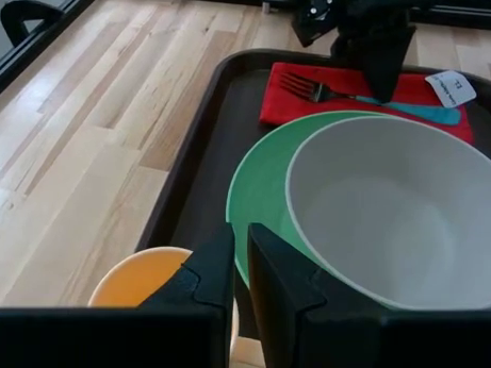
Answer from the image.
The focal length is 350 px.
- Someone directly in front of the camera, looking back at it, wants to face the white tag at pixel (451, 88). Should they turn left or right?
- Left.
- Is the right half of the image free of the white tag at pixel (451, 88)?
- No.
